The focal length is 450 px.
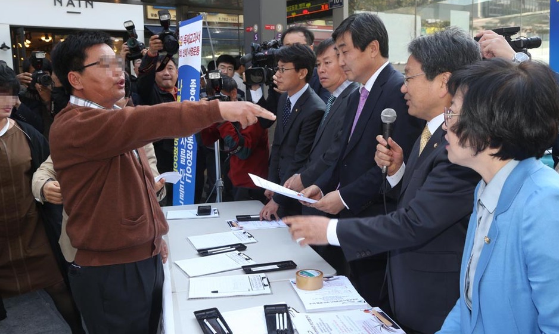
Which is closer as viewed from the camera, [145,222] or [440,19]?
[145,222]

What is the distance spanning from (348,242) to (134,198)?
2.69ft

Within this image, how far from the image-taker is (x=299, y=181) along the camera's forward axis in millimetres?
2873

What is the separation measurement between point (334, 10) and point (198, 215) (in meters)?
6.17

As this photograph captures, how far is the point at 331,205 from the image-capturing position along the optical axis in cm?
225

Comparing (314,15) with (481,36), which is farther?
(314,15)

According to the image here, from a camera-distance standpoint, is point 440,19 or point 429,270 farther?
point 440,19

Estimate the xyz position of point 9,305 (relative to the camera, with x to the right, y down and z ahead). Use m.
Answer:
(-2.20, 1.13, 3.70)

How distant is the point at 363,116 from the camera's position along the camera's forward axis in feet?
7.56

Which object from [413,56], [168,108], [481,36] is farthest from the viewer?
[481,36]

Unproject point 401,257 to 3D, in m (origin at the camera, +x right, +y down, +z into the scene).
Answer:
(0.46, 0.35, 1.72)

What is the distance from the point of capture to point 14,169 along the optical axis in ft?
9.78

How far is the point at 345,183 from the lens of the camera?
238 cm

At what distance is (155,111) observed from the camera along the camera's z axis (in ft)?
5.08

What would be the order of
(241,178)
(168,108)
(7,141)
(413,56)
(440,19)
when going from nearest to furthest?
(168,108) → (413,56) → (7,141) → (241,178) → (440,19)

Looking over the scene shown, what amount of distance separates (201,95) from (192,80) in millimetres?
317

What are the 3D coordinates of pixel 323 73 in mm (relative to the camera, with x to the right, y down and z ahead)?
(306, -643, 3125)

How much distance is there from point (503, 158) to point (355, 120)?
1329mm

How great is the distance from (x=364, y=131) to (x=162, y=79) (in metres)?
2.83

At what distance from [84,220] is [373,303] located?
1475mm

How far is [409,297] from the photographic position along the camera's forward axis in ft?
5.46

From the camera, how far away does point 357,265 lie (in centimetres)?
236

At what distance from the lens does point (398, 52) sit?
8.13 m
